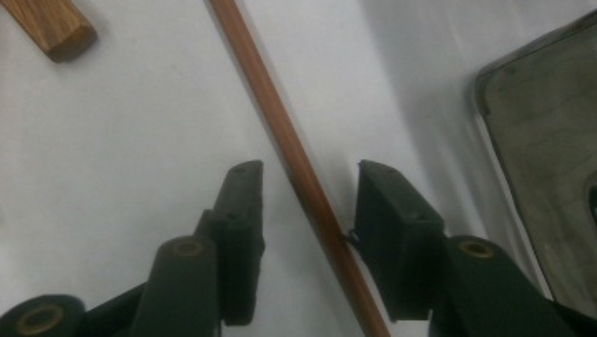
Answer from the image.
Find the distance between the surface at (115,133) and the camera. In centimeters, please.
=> roughly 11.3 cm
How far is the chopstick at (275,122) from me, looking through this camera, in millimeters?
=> roughly 116 mm
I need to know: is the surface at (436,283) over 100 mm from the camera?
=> nope
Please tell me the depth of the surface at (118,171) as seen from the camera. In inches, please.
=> roughly 4.4 in
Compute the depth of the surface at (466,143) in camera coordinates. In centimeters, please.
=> roughly 12.2 cm
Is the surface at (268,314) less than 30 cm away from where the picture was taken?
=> yep
